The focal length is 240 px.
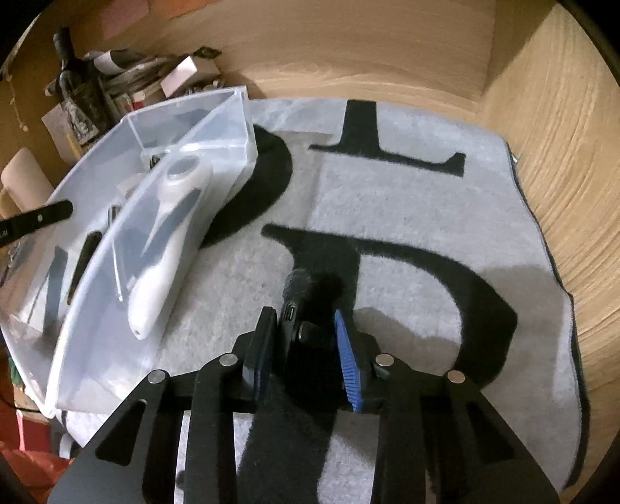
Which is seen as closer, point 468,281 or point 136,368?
point 136,368

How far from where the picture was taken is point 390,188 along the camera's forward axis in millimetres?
186

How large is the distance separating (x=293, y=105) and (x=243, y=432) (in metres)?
0.352

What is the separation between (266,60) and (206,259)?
33.2 centimetres

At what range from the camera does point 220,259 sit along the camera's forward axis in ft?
0.517

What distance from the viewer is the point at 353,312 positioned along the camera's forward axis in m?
0.131

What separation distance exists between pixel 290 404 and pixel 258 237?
11.1 centimetres

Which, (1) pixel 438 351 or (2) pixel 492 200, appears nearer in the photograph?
(1) pixel 438 351

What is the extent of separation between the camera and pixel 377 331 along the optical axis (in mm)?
123

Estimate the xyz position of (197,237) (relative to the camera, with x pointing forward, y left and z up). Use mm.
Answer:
(165, 79, 14)

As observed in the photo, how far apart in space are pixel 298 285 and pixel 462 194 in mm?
171

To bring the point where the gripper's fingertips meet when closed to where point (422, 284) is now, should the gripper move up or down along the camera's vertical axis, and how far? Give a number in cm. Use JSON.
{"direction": "up", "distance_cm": 1.9}

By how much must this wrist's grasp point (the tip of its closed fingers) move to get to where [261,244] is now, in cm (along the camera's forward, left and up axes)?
(3.3, 3.0, 4.5)

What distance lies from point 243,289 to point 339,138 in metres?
0.186

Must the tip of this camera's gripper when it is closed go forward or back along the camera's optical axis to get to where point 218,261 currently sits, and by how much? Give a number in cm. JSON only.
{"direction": "forward", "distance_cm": 2.7}

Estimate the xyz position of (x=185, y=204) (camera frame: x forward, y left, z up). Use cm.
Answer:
(15.4, 8.6, 3.8)

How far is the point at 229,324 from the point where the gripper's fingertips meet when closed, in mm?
45

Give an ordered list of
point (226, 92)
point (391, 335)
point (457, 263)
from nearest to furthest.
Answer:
1. point (391, 335)
2. point (457, 263)
3. point (226, 92)

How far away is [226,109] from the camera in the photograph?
0.513 ft

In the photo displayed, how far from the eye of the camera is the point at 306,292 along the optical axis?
13.2cm

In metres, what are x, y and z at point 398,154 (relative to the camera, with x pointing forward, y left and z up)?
(0.214, -0.095, 0.104)

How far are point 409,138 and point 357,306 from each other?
0.683 feet

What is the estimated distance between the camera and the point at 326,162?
0.687 feet

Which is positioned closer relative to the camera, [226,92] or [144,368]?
[144,368]

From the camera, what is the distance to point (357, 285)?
0.459 ft

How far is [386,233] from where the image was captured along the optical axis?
16.0cm

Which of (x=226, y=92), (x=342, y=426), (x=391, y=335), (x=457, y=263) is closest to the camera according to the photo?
(x=342, y=426)
